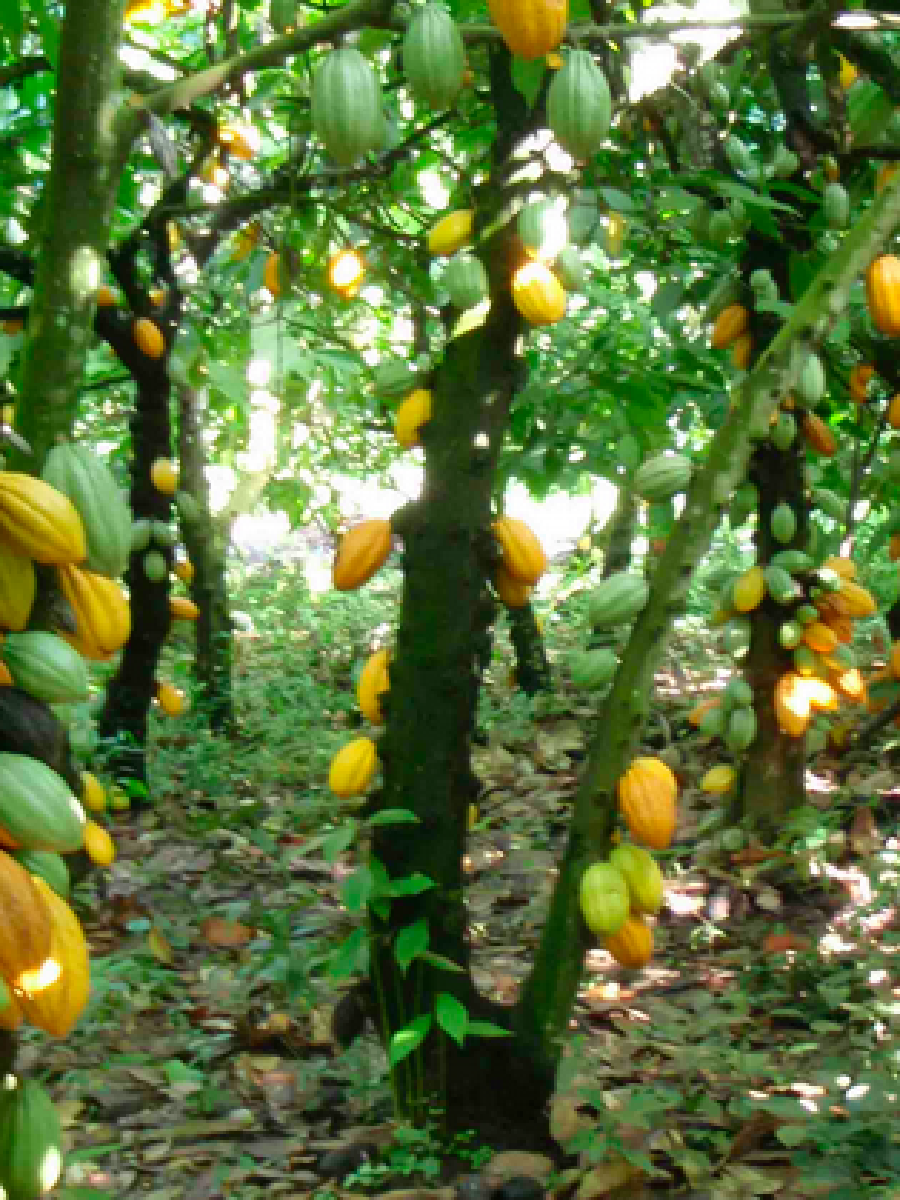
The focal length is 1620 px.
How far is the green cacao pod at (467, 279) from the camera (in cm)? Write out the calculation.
Edges: (463, 254), (463, 311)
Real size ~ 8.7 cm
Size in pixels = 311 - 254 = 57 px
Depth = focal length * real size / size in pixels = 1620 * 8.7 / 57 = 247.3 cm
